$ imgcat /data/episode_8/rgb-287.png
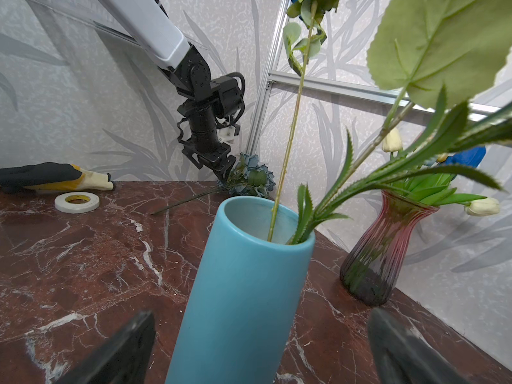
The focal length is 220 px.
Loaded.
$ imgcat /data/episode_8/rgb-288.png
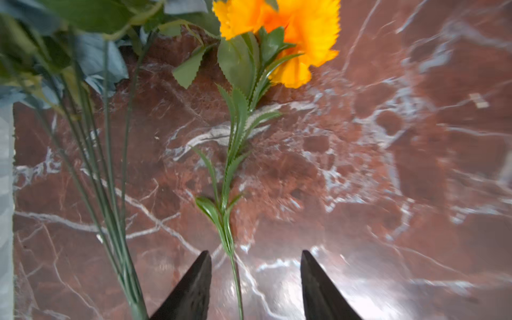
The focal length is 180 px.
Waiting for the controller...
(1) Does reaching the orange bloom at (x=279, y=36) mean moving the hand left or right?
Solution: right
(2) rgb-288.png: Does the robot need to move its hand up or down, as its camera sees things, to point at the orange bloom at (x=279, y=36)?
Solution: up
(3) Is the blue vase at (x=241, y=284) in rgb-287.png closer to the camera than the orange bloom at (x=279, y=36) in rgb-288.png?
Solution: no
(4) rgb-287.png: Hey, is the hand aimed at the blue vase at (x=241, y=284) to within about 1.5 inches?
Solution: yes
